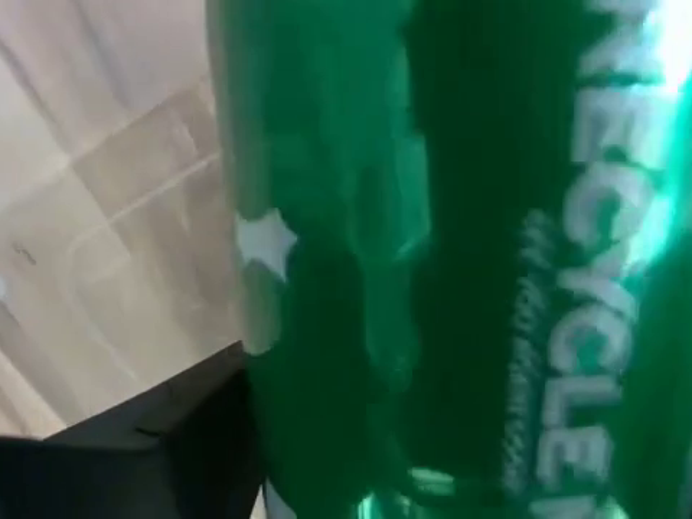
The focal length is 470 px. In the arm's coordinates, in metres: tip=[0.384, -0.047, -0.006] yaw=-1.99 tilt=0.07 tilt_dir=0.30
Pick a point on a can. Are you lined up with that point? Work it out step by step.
Can: pixel (476, 216)
Where the gripper would land: (442, 340)
Error right in the picture ≈ 0.001 m
Error up in the picture ≈ 0.039 m
Picture right, in the arm's axes = (cos(yaw), sin(yaw)) = (cos(-1.99), sin(-1.99)) = (-0.407, -0.913)
Picture up, in the arm's axes = (-sin(yaw), cos(yaw)) = (0.913, -0.407)
Move = error right × picture right + error up × picture up = 0.001 × (-0.407, -0.913) + 0.039 × (0.913, -0.407) = (0.035, -0.017) m
New position = tip + move = (0.384, -0.047) + (0.035, -0.017) = (0.419, -0.064) m
Distance to move = √(0.035² + (-0.017)²) = 0.039 m
Lined up (within 0.02 m)? 0.039 ≥ 0.02, so no
